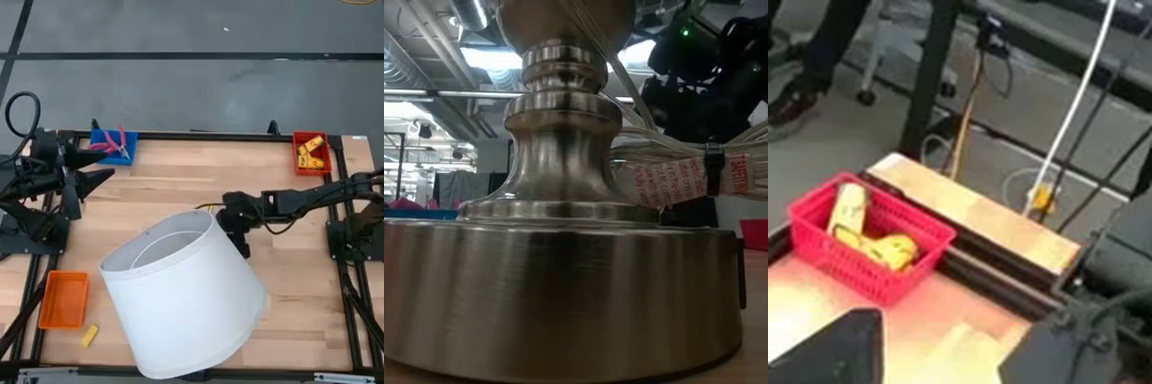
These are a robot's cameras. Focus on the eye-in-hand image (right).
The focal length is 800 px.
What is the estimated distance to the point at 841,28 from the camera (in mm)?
2770

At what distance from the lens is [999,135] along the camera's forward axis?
9.882 feet

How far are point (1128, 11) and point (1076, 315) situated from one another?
93.6 cm

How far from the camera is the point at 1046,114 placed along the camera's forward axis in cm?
320.7

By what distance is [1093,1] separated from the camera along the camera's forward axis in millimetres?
1316

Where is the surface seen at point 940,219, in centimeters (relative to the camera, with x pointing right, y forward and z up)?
(-2.3, 94.2, -3.2)

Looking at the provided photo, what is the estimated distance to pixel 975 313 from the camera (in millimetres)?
866

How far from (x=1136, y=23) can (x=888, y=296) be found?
0.703 metres

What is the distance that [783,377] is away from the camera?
8.2cm

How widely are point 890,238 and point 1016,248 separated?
0.172 m

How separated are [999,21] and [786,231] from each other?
0.574 m

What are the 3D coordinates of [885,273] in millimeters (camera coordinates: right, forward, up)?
(-76, 821, -84)

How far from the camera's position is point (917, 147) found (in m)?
2.745

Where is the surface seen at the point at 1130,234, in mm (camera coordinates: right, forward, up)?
(113, 533, -28)

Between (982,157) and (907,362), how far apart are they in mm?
2119

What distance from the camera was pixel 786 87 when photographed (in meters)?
2.774

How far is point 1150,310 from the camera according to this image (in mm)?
519
